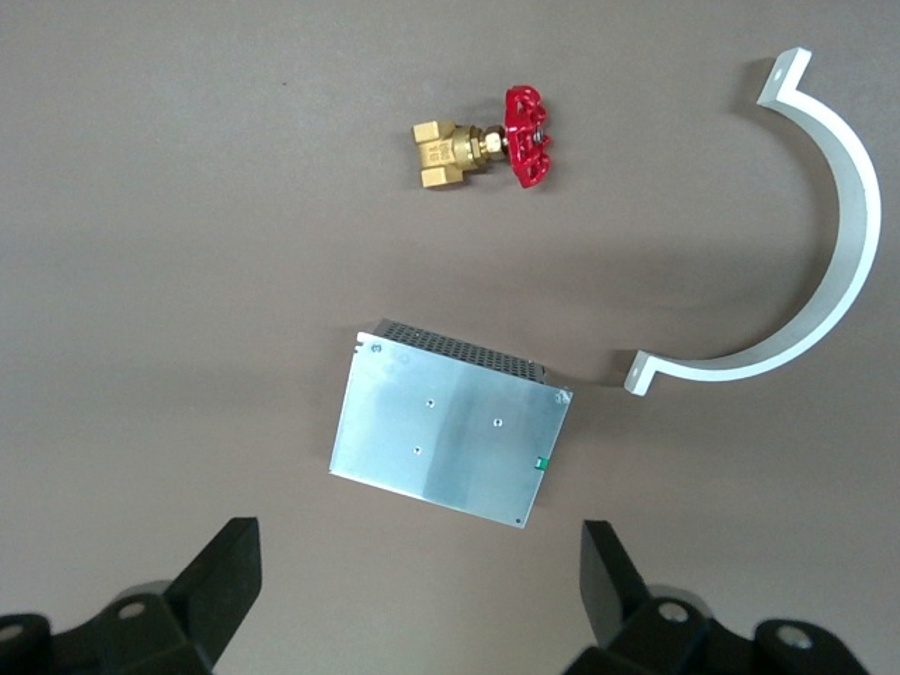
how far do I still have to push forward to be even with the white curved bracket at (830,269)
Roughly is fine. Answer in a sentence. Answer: I'd say 16 cm.
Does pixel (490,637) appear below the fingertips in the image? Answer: Yes.
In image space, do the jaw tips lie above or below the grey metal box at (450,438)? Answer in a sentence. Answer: The jaw tips appear below the grey metal box at (450,438) in the picture.
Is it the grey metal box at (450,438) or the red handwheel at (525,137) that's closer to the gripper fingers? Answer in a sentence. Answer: It's the grey metal box that's closer.
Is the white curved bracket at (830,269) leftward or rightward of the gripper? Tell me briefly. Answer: Confirmed: right.
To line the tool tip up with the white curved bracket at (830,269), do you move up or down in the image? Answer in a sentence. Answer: It's up.
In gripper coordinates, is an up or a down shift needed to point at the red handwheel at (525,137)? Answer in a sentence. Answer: The gripper should go up.
